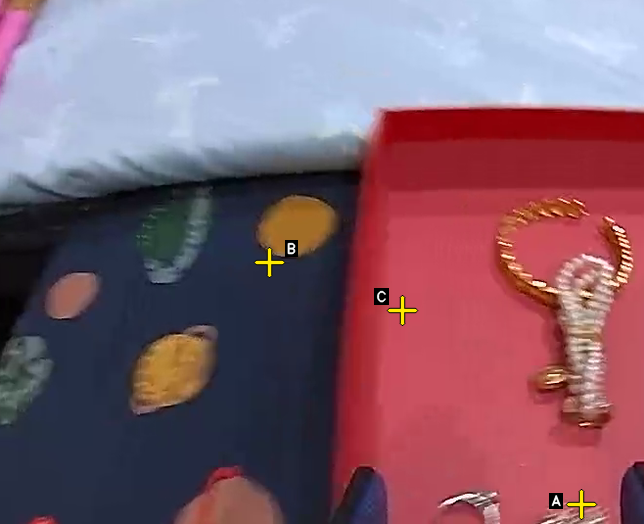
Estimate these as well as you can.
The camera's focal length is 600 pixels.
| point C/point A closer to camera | point A |
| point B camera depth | 0.280 meters |
